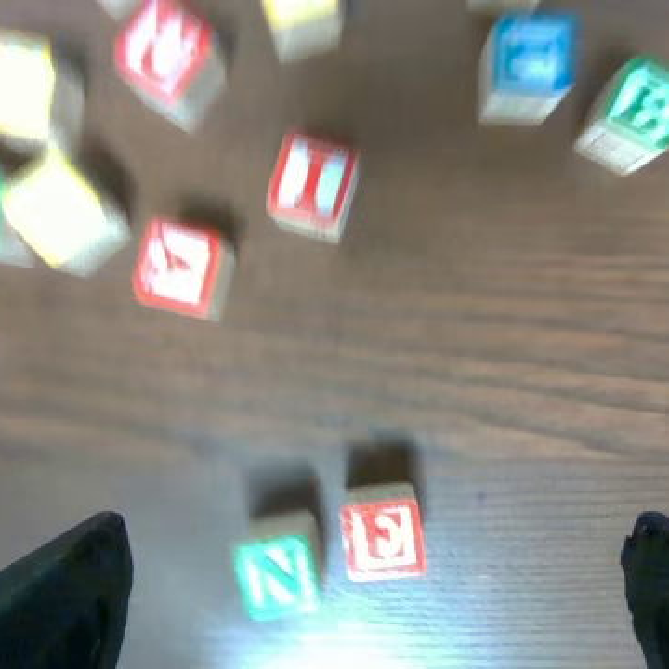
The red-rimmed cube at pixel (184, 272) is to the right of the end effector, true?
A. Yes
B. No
B

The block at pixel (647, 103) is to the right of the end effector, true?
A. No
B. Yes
B

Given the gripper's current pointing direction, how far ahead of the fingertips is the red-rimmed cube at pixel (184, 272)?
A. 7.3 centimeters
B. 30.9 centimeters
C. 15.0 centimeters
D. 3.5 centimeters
C

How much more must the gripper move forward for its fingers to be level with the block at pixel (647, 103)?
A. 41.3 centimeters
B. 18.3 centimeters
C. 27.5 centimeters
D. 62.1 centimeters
B

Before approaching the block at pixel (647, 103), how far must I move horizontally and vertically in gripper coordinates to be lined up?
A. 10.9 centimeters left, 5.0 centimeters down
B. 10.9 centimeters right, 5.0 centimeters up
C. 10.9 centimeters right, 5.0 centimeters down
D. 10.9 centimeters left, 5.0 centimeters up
B

